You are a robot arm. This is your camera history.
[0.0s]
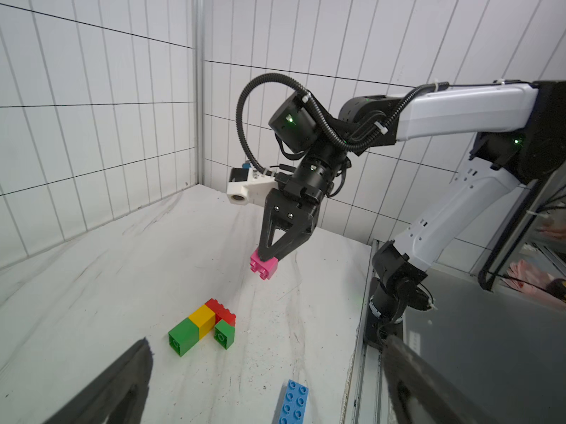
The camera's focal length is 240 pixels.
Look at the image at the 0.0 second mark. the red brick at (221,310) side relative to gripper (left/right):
left
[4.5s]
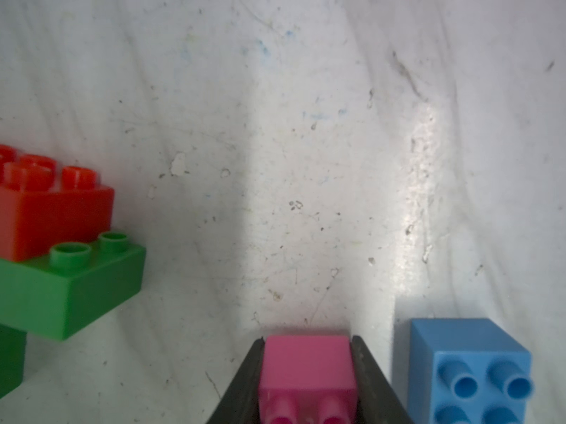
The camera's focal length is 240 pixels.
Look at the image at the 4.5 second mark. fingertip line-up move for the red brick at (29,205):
left 7.2 cm, up 6.1 cm
